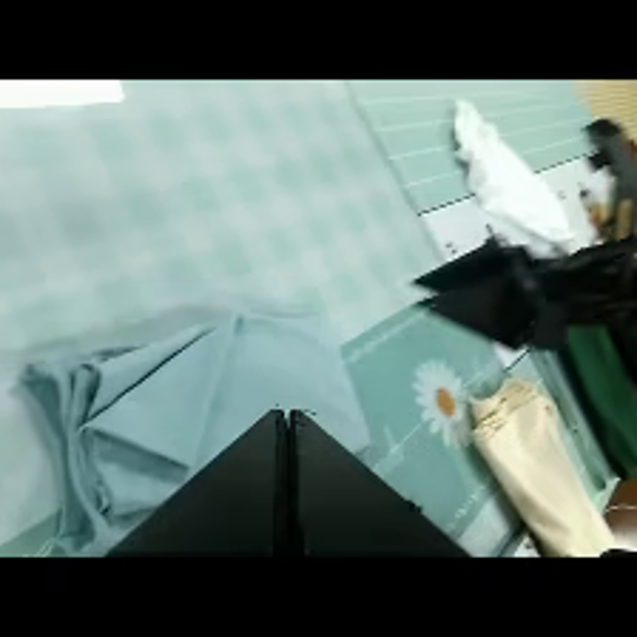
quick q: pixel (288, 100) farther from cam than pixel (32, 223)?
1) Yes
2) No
1)
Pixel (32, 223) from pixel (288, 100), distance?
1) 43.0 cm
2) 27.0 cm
1)
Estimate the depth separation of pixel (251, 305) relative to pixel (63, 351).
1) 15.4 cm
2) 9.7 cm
1)
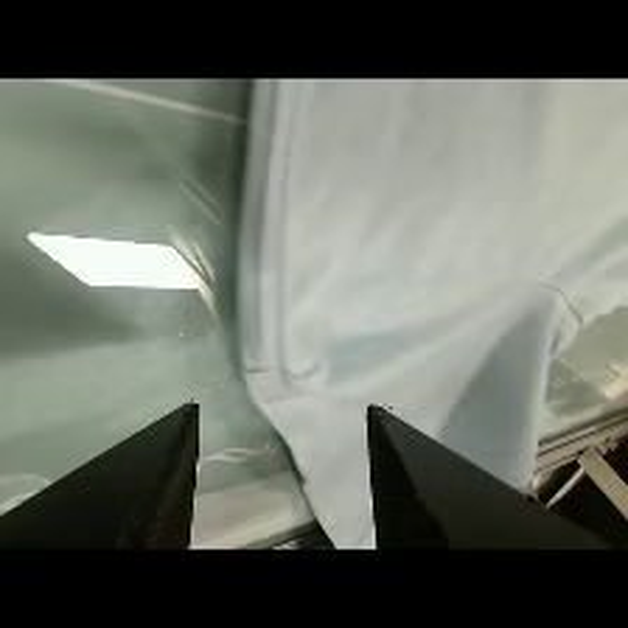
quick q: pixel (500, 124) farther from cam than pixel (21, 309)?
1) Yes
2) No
1)
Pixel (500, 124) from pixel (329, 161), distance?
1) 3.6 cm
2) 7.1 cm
2)
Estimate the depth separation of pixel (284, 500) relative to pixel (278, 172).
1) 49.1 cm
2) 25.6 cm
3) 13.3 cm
3)
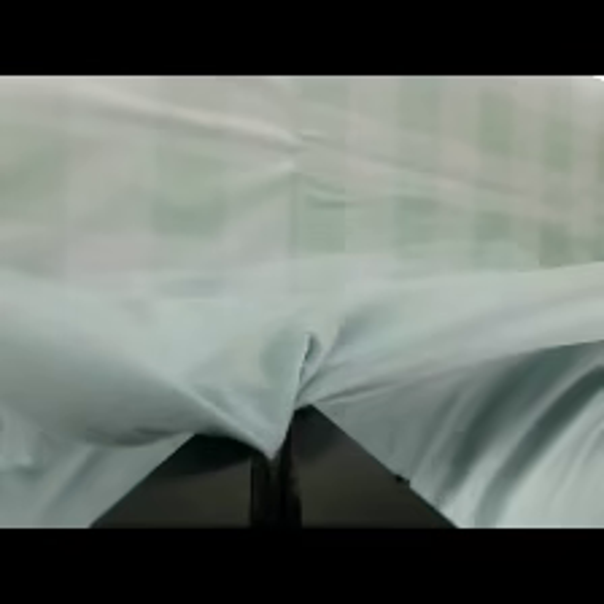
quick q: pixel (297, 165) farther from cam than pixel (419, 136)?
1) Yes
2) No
2)
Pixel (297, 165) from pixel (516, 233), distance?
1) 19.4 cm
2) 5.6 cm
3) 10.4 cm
1)
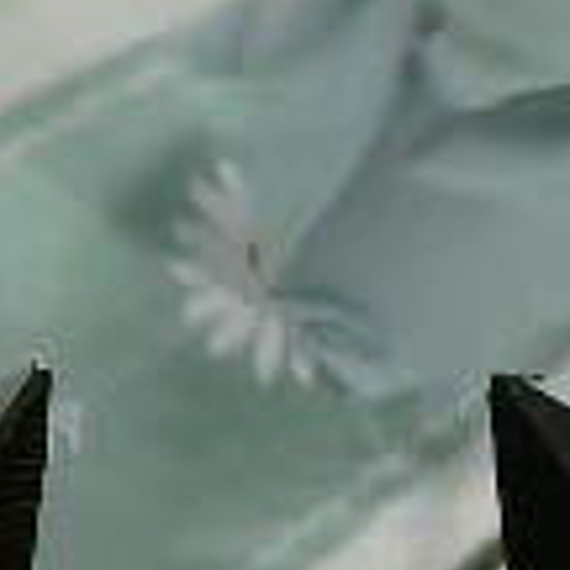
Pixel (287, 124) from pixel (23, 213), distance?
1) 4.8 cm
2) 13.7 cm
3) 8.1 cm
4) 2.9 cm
2)
